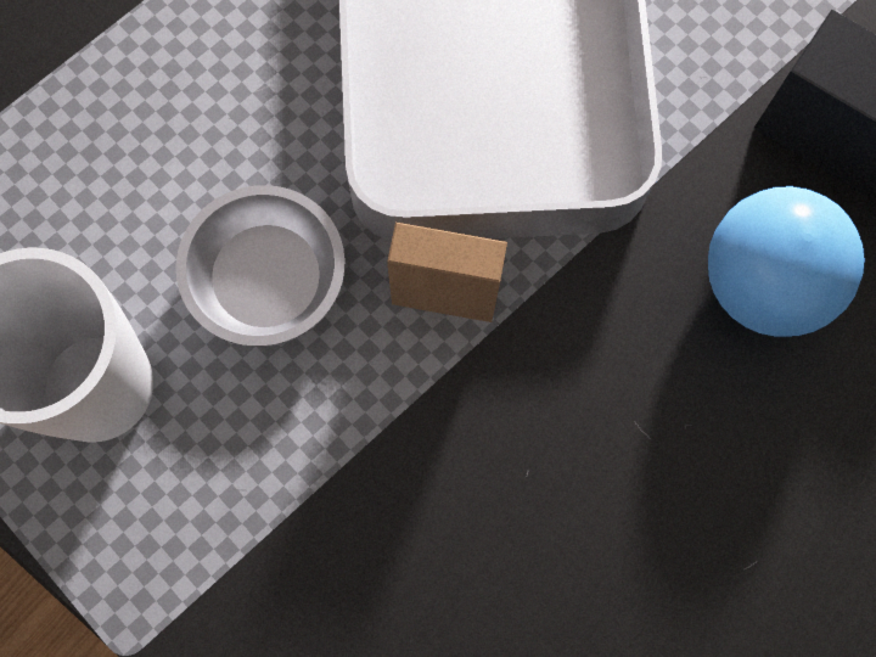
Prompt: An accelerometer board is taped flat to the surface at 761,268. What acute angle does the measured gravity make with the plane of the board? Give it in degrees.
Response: 51

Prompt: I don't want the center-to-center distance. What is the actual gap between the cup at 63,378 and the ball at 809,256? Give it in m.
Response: 0.25

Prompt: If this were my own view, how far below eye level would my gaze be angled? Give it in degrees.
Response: 75

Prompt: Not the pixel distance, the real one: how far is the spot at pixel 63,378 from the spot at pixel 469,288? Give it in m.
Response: 0.19

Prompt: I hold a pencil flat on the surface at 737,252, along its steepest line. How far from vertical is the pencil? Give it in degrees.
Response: 38

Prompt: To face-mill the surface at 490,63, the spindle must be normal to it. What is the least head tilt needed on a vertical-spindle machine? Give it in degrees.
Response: 0

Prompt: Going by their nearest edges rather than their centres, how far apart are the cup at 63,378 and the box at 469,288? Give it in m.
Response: 0.11

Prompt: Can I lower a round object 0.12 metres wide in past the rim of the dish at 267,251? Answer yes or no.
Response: no

